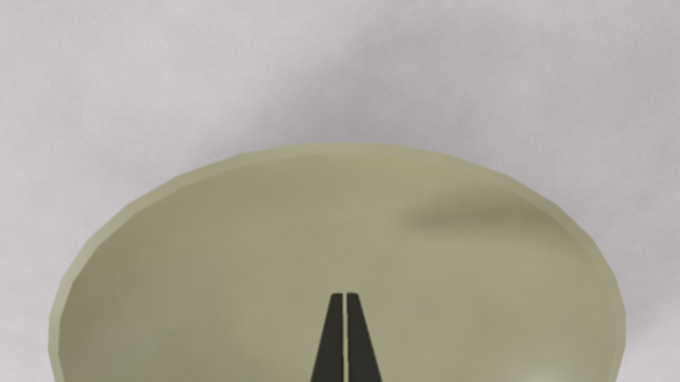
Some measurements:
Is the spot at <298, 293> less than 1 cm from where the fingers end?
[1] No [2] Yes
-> 1
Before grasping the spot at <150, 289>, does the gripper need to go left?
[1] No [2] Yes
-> 2
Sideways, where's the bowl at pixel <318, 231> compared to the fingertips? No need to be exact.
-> Left: 1 cm
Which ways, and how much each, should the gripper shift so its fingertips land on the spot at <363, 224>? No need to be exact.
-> Right: 1 cm; up: 2 cm; forward: 2 cm
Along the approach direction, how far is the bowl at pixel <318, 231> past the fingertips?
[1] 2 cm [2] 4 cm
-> 1
